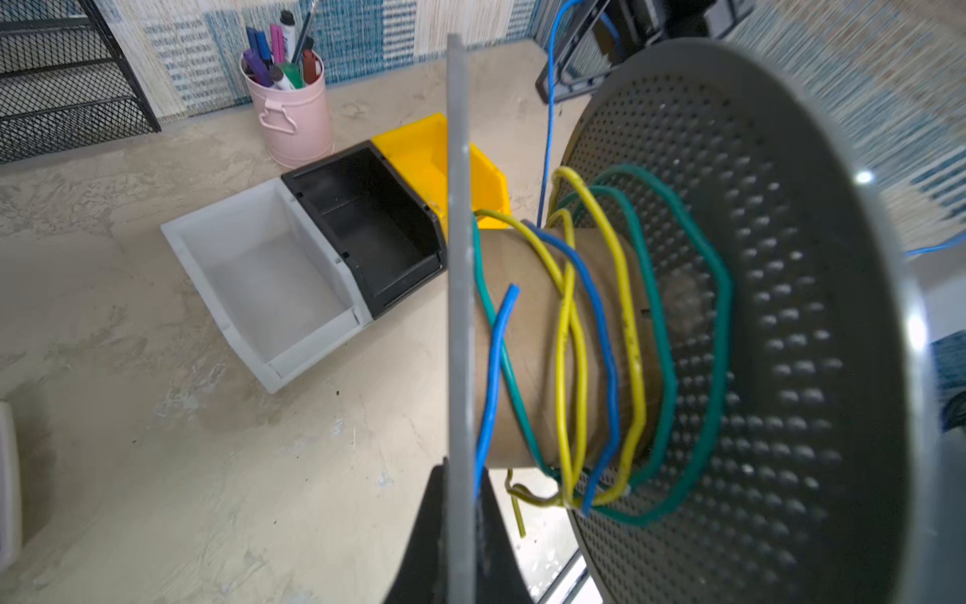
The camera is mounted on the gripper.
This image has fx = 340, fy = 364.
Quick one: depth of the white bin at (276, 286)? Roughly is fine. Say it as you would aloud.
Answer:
Four hundred eight millimetres.
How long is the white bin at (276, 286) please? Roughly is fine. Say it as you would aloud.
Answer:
One hundred eighty-six millimetres.
